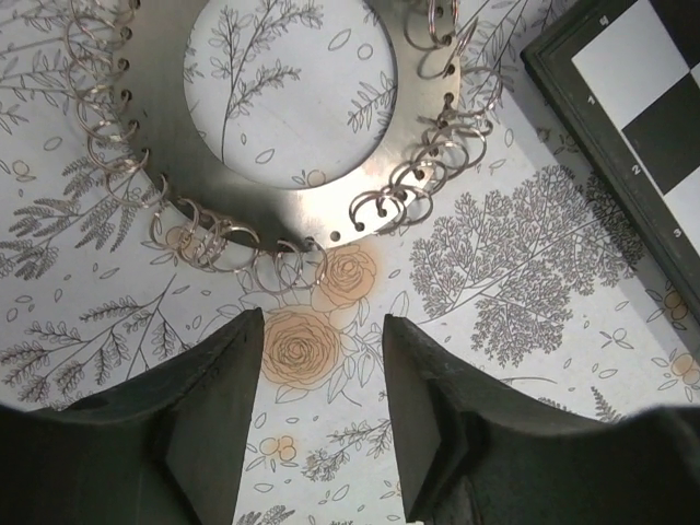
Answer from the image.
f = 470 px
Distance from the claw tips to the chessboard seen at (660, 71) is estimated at 17.0 cm.
